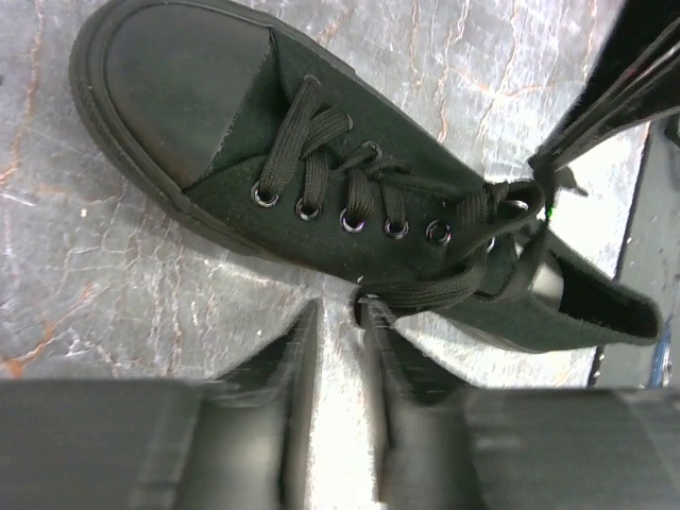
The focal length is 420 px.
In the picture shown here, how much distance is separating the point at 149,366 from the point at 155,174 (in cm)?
7.8

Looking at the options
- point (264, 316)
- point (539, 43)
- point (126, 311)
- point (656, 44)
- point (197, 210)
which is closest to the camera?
point (656, 44)

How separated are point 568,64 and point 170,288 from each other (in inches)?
10.96

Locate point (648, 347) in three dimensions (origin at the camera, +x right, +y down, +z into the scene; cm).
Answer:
(21.9, 6.6, 29.8)

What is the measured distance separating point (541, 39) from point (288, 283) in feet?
0.734

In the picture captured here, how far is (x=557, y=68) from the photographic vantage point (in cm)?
26.6

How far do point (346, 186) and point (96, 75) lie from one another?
83 millimetres

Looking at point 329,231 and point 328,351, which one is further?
point 328,351

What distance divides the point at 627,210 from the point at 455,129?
0.520 ft

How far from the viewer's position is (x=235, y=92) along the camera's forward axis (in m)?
0.133

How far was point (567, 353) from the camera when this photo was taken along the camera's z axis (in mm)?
264

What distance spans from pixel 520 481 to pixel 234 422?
0.132 feet

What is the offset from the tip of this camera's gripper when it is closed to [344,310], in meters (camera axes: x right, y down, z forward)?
(0.001, 0.007, 0.049)

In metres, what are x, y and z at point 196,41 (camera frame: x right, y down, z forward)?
(-0.047, -0.067, 0.129)

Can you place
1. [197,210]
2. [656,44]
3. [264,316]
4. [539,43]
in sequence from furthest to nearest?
[539,43], [264,316], [197,210], [656,44]

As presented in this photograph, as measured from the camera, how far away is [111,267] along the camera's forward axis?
6.22 inches

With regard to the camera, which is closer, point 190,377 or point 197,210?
point 197,210

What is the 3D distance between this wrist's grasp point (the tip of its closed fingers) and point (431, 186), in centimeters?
5.5

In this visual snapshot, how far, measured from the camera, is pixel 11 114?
14.6cm

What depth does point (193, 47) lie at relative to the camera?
12.8 centimetres

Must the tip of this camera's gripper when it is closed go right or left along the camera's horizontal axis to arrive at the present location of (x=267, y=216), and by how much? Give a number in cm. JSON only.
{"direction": "left", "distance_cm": 2.5}

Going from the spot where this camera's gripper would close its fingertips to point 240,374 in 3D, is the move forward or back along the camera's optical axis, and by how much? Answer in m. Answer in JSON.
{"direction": "back", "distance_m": 0.063}

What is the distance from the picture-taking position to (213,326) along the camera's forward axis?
173 mm

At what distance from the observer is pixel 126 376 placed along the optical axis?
159 mm

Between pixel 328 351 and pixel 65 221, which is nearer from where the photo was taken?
pixel 65 221

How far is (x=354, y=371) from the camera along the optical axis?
0.200 meters

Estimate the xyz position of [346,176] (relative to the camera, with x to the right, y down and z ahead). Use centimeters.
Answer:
(0.0, -2.8, 14.7)
